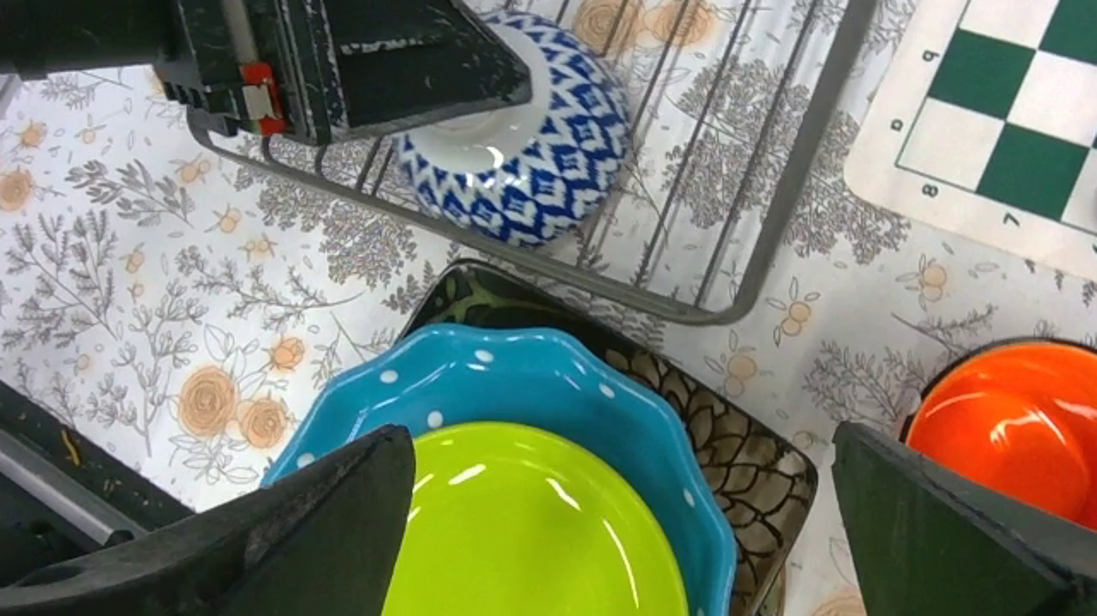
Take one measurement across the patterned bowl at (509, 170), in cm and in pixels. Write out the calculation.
Physical size ≈ 9.8 cm
Edge pixels: (462, 226), (586, 47)
Size in the image = √((586 - 462)² + (226 - 47)²) = 218 px
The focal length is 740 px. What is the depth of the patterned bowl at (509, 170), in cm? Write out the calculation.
Distance = focal length × physical size / size in the image = 740 × 9.8 / 218 = 33.3 cm
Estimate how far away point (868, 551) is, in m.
0.127
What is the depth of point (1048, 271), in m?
0.320
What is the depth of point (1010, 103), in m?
0.334
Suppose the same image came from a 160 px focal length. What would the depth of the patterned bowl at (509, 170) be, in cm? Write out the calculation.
Distance = focal length × physical size / size in the image = 160 × 9.8 / 218 = 7.2 cm
